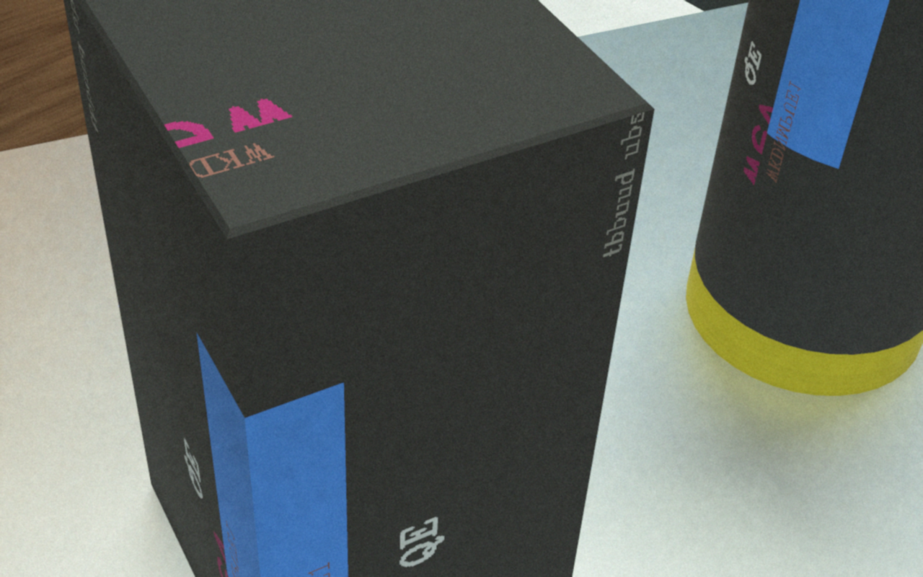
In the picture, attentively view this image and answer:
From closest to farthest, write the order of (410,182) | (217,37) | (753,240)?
(410,182), (217,37), (753,240)

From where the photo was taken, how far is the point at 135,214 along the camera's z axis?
21.9 cm

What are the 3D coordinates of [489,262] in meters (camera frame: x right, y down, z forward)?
(0.004, -0.004, 0.197)

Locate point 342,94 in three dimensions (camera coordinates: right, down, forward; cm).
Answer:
(-1.7, -2.8, 19.1)

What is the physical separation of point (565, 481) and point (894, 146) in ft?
0.338

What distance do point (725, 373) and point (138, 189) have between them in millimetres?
178

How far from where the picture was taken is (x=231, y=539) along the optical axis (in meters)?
0.232

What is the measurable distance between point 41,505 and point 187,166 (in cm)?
14.9

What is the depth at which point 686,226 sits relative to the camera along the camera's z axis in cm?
38.0

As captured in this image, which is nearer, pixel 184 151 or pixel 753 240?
pixel 184 151

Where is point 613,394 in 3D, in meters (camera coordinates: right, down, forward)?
(0.038, 0.026, 0.332)

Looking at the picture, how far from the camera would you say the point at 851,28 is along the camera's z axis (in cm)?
26.8

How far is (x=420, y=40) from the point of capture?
0.202 m

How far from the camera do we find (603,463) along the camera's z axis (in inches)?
12.43

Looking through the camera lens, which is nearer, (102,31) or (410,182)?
(410,182)

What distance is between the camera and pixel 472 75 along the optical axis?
19.6 centimetres

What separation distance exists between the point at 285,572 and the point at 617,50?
26.8 centimetres

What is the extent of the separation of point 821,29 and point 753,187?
0.046 meters

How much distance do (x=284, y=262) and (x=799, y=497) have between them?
0.579 feet

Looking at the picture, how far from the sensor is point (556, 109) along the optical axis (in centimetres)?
19.1

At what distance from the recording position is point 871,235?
0.978 ft

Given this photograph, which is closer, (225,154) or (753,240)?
(225,154)

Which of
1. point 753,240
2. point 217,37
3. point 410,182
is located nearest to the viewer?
point 410,182
